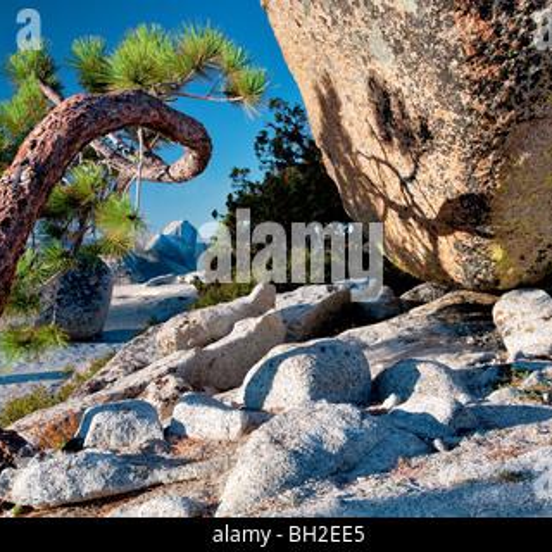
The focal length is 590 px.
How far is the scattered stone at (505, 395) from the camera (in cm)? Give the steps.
Opposite edges: (485, 397), (520, 395)
True size ≈ 25.0 cm
Size in the image = √((520 − 485)² + (397 − 395)²) = 35 px
Distance from the camera = focal length × true size / size in the image = 590 × 25.0 / 35 = 421.4 cm
